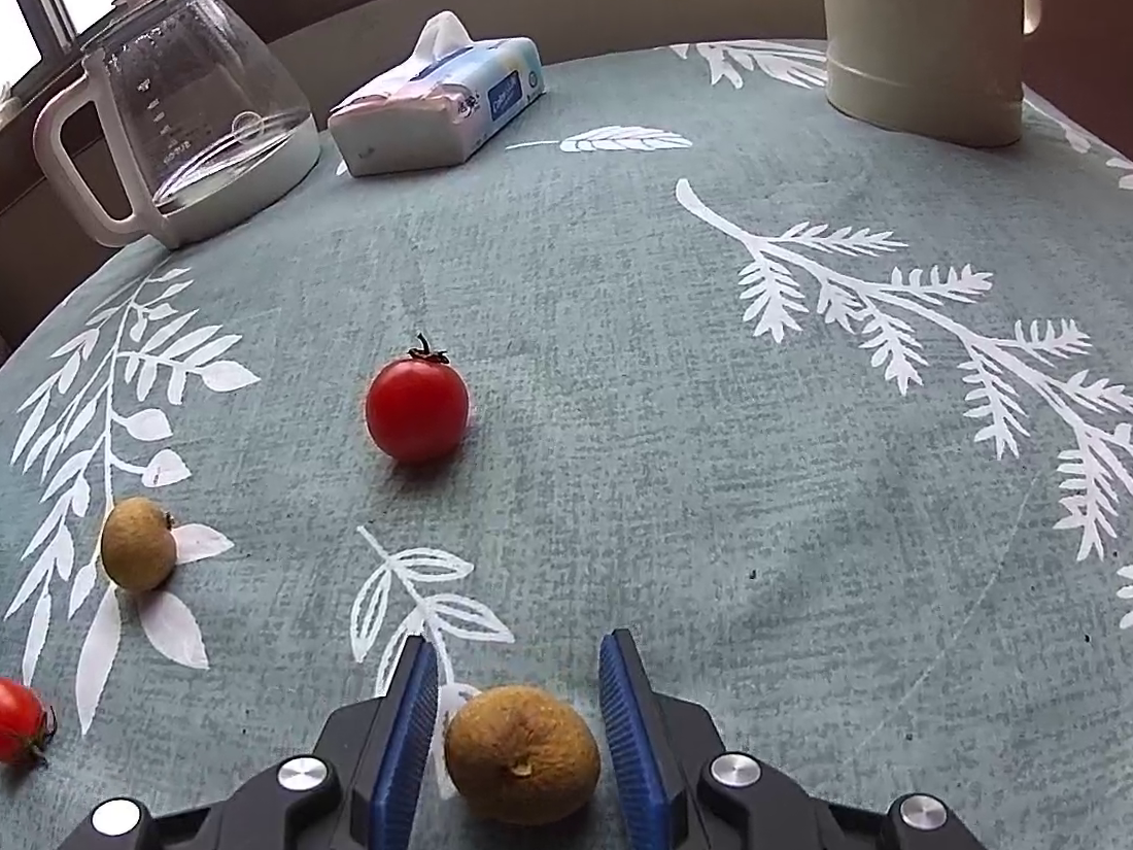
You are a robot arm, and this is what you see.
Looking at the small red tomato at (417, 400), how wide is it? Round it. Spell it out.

one inch

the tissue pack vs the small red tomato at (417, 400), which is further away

the tissue pack

